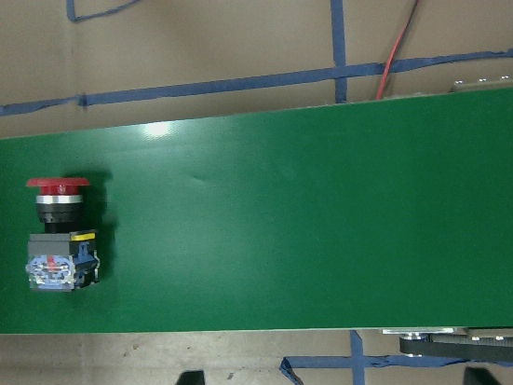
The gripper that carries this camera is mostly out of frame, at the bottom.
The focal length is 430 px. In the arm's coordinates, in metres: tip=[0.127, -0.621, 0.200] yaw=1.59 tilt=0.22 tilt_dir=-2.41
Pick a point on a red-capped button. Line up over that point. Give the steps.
Red-capped button: at (50, 185)
Spot straight below the gripper: (348, 323)
Error right in the picture ≈ -0.204 m
Error up in the picture ≈ 0.098 m
Picture right, in the arm's axes = (cos(yaw), sin(yaw)) = (cos(1.59), sin(1.59)) = (-0.019, 1.000)
Picture up, in the arm's axes = (-sin(yaw), cos(yaw)) = (-1.000, -0.019)
Move = error right × picture right + error up × picture up = -0.204 × (-0.019, 1.000) + 0.098 × (-1.000, -0.019) = (-0.094, -0.206) m
Target = tip + move = (0.127, -0.621) + (-0.094, -0.206) = (0.033, -0.827) m
Length of the move = √((-0.094)² + (-0.206)²) = 0.226 m
Lined up to begin with (within 0.02 m)? 0.226 ≥ 0.02, so no
